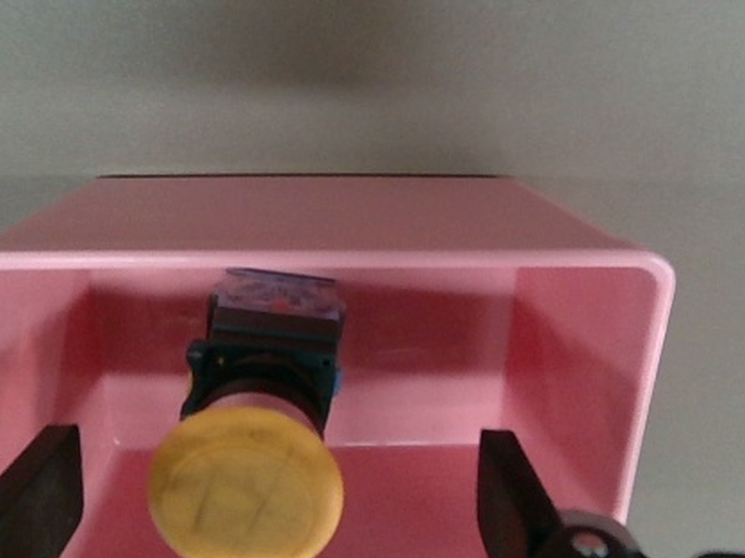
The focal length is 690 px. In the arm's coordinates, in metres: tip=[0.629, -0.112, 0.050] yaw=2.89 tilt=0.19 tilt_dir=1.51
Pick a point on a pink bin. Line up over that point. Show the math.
Pink bin: pixel (293, 239)
Going straight down, the gripper lands at: (287, 448)
Gap right in the image ~ 0.003 m
Gap up in the image ~ 0.056 m
Image right, in the arm's axes = (cos(yaw), sin(yaw)) = (cos(2.89), sin(2.89)) = (-0.969, 0.249)
Image up, in the arm's axes = (-sin(yaw), cos(yaw)) = (-0.249, -0.969)
Move = gap right * image right + gap up * image up = 0.003 * (-0.969, 0.249) + 0.056 * (-0.249, -0.969) = (-0.017, -0.054) m
Goal = tip + move = (0.629, -0.112) + (-0.017, -0.054) = (0.612, -0.166) m
Distance to move = sqrt((-0.017)**2 + (-0.054)**2) = 0.057 m
Already lined up (within 0.02 m)? 0.057 >= 0.02, so no
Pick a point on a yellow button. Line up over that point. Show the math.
Yellow button: pixel (248, 487)
Going straight down, the gripper lands at: (287, 448)
Gap right in the image ~ -0.006 m
Gap up in the image ~ 0.015 m, after correcting for the viewing angle (in raw pixels, the point is below the landing spot)
Image right, in the arm's axes = (cos(yaw), sin(yaw)) = (cos(2.89), sin(2.89)) = (-0.969, 0.249)
Image up, in the arm's axes = (-sin(yaw), cos(yaw)) = (-0.249, -0.969)
Move = gap right * image right + gap up * image up = -0.006 * (-0.969, 0.249) + 0.015 * (-0.249, -0.969) = (0.002, -0.016) m
Goal = tip + move = (0.629, -0.112) + (0.002, -0.016) = (0.631, -0.128) m
Distance to move = sqrt(0.002**2 + (-0.016)**2) = 0.016 m
Already lined up (within 0.02 m)? 0.016 < 0.02, so yes
